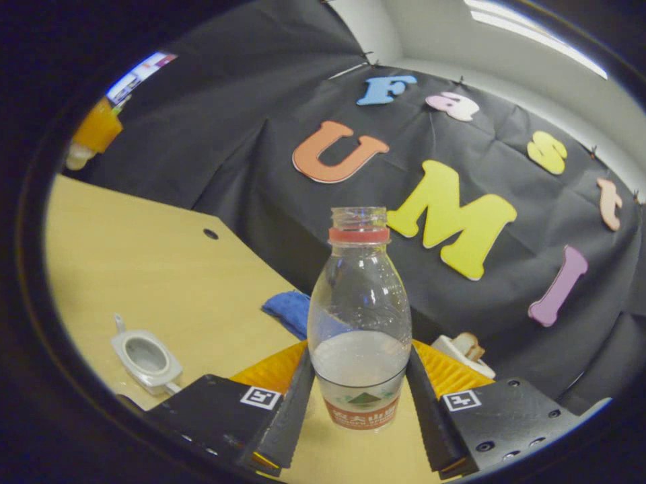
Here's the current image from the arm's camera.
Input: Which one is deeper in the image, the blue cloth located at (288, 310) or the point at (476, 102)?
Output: the point at (476, 102)
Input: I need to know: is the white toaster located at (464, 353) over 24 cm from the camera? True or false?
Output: true
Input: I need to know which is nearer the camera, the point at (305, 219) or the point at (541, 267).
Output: the point at (541, 267)
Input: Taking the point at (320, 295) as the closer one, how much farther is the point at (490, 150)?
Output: 44.5 cm
